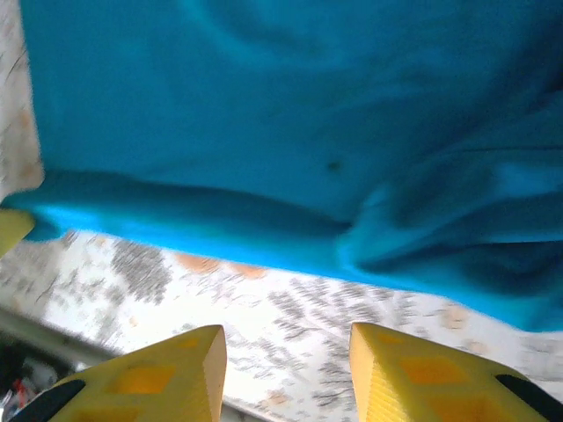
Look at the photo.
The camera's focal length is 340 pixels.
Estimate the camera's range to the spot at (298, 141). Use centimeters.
about 18.7 centimeters
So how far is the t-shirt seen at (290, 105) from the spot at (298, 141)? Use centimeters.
about 1.9 centimeters
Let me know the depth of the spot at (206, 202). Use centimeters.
about 20.7 centimeters
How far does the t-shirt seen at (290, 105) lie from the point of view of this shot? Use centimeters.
about 18.5 centimeters
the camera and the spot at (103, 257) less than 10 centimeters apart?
no
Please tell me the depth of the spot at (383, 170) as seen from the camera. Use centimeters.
about 17.2 centimeters
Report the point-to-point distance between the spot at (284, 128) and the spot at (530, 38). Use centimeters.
about 11.5 centimeters
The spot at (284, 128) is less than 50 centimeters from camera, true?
yes
